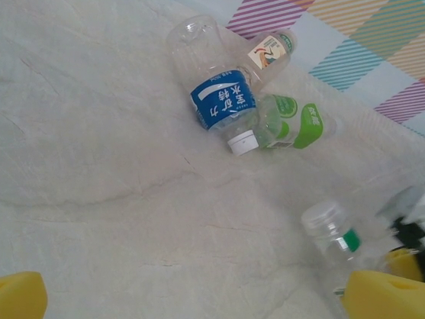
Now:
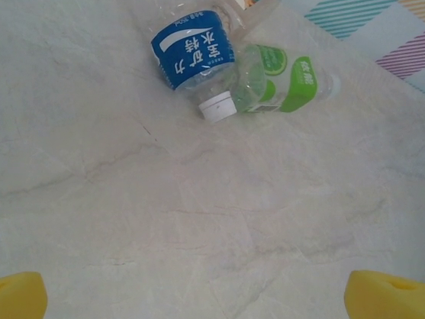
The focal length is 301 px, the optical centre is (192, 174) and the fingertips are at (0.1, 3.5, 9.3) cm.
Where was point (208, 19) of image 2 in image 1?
[235, 76]
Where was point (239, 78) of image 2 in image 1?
[259, 120]
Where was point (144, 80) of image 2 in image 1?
[184, 122]
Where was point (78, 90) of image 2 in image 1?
[135, 129]
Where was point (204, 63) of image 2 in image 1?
[233, 108]
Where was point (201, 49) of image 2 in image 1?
[230, 98]
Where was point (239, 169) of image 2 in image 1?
[261, 194]
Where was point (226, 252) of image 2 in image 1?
[253, 263]
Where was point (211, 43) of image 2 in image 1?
[238, 93]
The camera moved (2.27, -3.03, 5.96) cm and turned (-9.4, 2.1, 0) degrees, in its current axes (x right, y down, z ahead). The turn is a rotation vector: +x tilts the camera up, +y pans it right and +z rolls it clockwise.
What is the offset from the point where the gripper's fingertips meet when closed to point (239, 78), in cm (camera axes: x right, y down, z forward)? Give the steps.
Same point in image 1: (259, 120)
Lens distortion: small, but there's too little parallax to triangulate reliably
Depth by eye ~ 27.6 cm
Right of the camera = (x - centre x) * depth / focal length = (239 - 192) * 27.6 / 301 = 4.3 cm
Down from the camera = (y - centre y) * depth / focal length = (78 - 174) * 27.6 / 301 = -8.8 cm
From the fingertips = (right, down, depth) - fingertips = (4.3, -8.8, 27.6) - (0.1, 3.5, 9.3) = (4.2, -12.3, 18.3) cm
Would closing now pinch that exact spot? no
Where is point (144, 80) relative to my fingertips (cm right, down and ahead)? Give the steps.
Same point in image 1: (184, 122)
Lens distortion: small
Without the rotation = (184, 122) rotated by (9.4, -2.1, 0) degrees = (172, 69)
Parallax in x = 172 - 144 = 28 px
Pixels from centre = 172 - 192 = -20 px
Depth = (focal length * move right - pixels from centre * move ahead) / parallax = (301 * 2.27 - (-20) * 5.96) / 28 = (683.27 - (-119.2)) / 28 = 802.47 / 28 = 28.7 cm
Right of the camera = (x - centre x) * depth / focal length = (144 - 192) * 28.7 / 301 = -4.6 cm
Down from the camera = (y - centre y) * depth / focal length = (80 - 174) * 28.7 / 301 = -9.0 cm
From the fingertips = (right, down, depth) - fingertips = (-4.6, -9.0, 28.7) - (0.1, 3.5, 9.3) = (-4.7, -12.5, 19.4) cm
Would closing now pinch that exact spot? no
